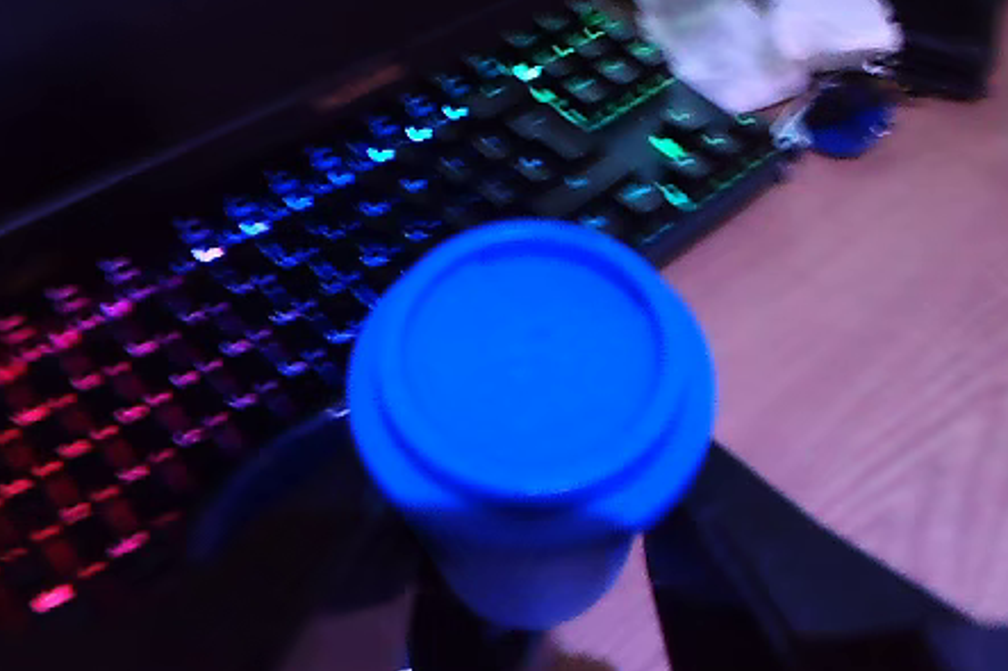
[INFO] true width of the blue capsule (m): 0.03
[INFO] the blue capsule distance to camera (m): 0.10
